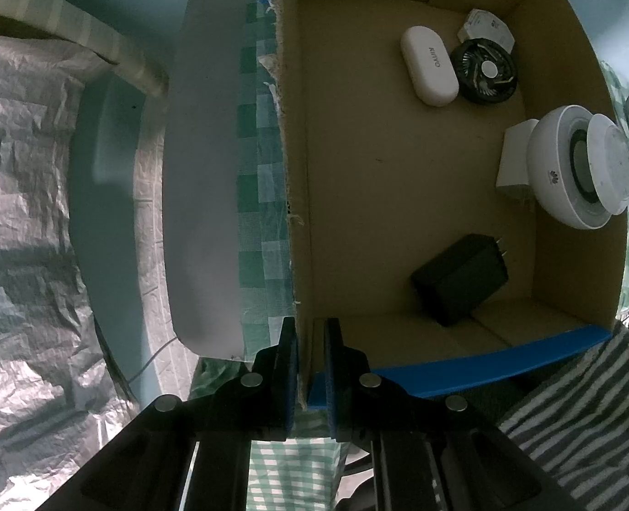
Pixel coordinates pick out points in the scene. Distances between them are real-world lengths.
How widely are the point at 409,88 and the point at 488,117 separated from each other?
0.238 ft

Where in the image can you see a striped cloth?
[584, 402]

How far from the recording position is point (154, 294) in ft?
1.869

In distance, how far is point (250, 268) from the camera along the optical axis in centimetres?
21.8

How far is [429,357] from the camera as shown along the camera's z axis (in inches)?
5.85

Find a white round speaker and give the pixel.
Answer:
[576, 173]

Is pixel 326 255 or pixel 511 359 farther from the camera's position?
pixel 326 255

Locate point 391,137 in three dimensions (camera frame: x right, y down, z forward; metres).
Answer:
(0.057, -0.086, 0.188)

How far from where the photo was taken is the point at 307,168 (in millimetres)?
192

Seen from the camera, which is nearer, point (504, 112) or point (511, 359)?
point (511, 359)

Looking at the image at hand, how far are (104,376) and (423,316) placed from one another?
0.310 meters

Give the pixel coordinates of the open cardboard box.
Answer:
(296,173)

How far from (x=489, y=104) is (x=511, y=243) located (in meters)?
0.119

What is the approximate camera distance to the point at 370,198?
0.644 feet

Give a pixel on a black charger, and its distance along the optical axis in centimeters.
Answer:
(459,279), 17.1 centimeters

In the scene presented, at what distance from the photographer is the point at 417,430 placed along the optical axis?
2.23 inches

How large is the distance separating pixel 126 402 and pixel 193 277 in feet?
0.554

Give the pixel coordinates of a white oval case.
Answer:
(429, 64)

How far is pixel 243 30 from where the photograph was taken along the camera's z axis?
0.188 m

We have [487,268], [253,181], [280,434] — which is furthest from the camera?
[253,181]

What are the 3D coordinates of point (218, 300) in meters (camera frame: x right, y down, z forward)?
(-0.080, 0.037, 0.222)

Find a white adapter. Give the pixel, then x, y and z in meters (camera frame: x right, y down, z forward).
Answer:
[515, 159], at (0.157, -0.074, 0.169)

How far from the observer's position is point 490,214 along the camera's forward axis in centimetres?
19.6
